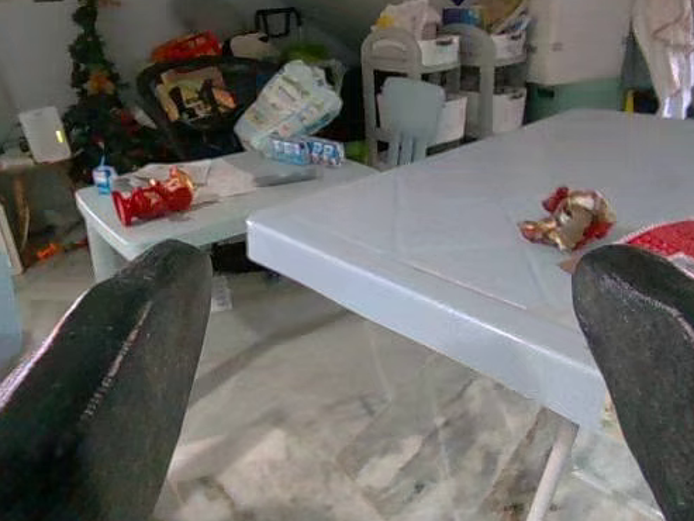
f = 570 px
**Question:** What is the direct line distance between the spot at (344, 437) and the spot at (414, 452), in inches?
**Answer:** The Euclidean distance from the spot at (344, 437) to the spot at (414, 452) measures 6.2 inches.

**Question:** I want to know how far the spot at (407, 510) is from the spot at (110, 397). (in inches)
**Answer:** As the crow flies, the spot at (407, 510) to the spot at (110, 397) is 45.2 inches.

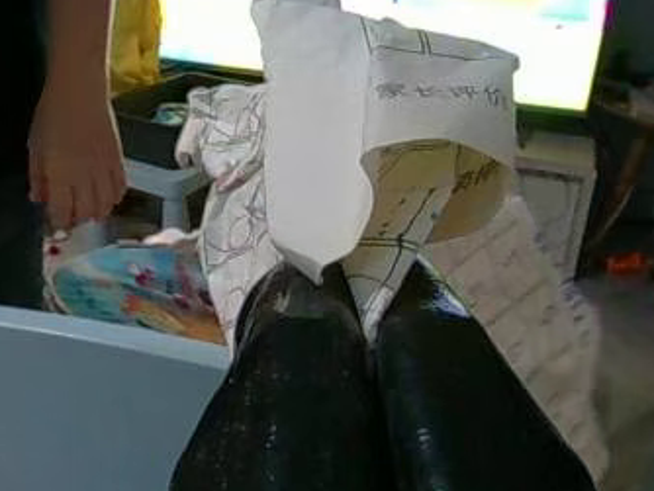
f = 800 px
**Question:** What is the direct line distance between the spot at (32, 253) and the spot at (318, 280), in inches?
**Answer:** The Euclidean distance from the spot at (32, 253) to the spot at (318, 280) measures 32.4 inches.

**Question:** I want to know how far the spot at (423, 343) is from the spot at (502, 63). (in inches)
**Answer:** As the crow flies, the spot at (423, 343) to the spot at (502, 63) is 1.8 inches.

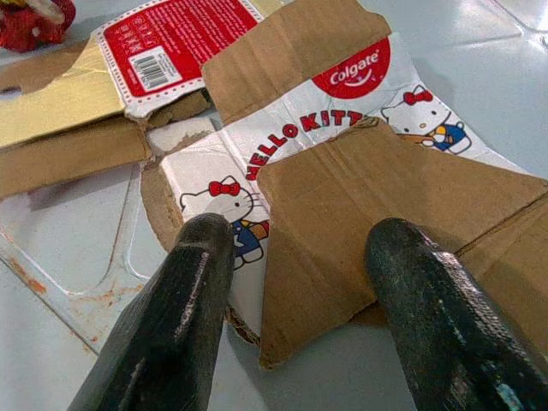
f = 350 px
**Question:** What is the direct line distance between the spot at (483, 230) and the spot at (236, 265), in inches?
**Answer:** The Euclidean distance from the spot at (483, 230) to the spot at (236, 265) measures 3.1 inches.

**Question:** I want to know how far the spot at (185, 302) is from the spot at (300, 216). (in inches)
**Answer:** As the crow flies, the spot at (185, 302) to the spot at (300, 216) is 2.4 inches.

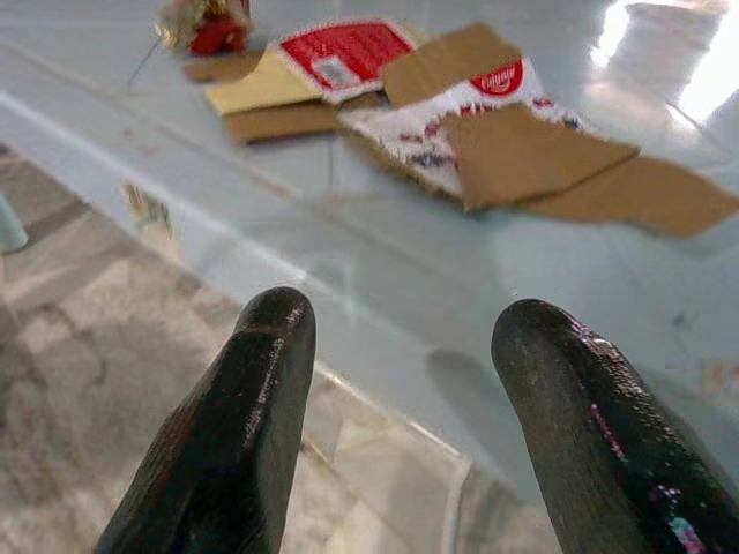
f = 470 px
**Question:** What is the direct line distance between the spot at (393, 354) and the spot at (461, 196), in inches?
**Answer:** The Euclidean distance from the spot at (393, 354) to the spot at (461, 196) measures 2.8 inches.

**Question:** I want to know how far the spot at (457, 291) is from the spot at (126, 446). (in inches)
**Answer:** As the crow flies, the spot at (457, 291) to the spot at (126, 446) is 34.4 inches.

